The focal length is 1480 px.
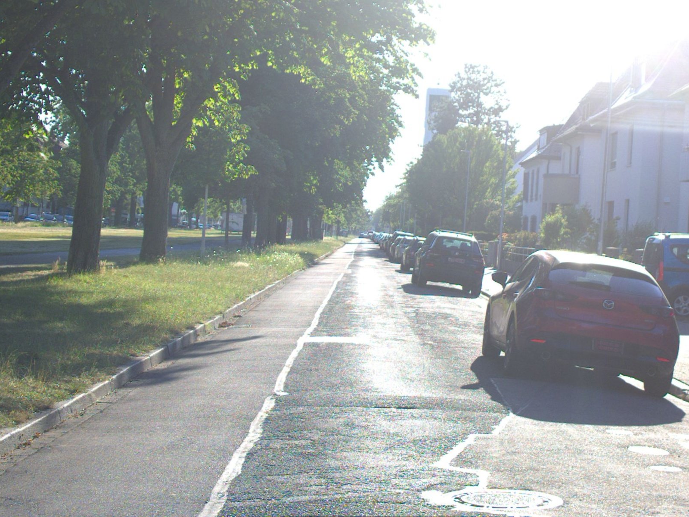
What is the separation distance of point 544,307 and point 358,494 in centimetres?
726

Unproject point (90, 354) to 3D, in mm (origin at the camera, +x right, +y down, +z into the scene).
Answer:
(-2623, 981, 15259)

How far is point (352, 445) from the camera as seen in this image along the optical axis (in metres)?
10.7

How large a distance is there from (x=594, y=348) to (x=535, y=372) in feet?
3.01

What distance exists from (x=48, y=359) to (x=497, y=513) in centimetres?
709

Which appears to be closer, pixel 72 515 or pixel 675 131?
pixel 72 515

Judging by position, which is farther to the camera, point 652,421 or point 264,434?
point 652,421

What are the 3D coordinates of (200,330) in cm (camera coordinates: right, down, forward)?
(-205, 101, 2094)

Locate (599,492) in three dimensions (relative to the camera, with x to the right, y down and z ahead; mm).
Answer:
(1535, 1402, 8893)

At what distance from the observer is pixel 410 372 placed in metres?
16.1

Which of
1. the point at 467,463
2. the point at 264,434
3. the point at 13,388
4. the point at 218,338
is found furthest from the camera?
the point at 218,338

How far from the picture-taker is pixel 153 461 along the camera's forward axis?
9787 millimetres

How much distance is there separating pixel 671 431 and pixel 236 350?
318 inches

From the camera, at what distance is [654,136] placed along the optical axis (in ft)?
199

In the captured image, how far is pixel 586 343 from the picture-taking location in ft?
50.3

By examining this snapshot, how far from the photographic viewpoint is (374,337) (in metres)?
20.9

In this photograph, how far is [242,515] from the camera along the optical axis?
26.1ft

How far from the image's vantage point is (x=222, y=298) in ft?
87.2

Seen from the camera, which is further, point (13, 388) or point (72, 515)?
point (13, 388)

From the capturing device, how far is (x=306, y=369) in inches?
636

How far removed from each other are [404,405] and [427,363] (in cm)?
458

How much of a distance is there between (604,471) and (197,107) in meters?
31.3

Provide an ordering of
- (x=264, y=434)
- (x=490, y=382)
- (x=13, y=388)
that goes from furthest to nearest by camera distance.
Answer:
1. (x=490, y=382)
2. (x=13, y=388)
3. (x=264, y=434)
